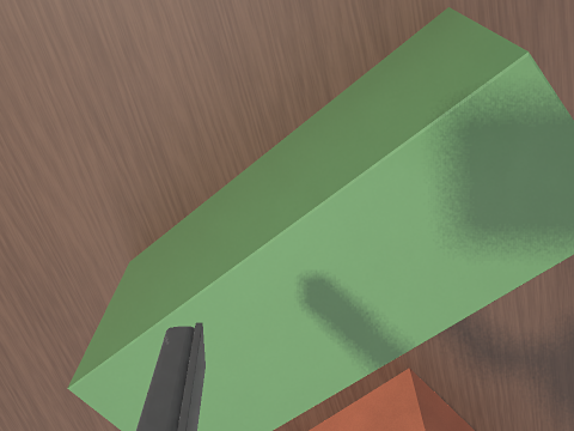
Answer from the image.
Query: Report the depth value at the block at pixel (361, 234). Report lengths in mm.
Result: 166 mm
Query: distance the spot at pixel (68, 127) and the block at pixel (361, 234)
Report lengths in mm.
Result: 142 mm
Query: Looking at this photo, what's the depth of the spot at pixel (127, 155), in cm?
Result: 25 cm
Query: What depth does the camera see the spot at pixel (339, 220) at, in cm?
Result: 16 cm
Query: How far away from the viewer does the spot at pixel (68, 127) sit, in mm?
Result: 240 mm
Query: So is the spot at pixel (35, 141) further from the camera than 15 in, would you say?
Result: No
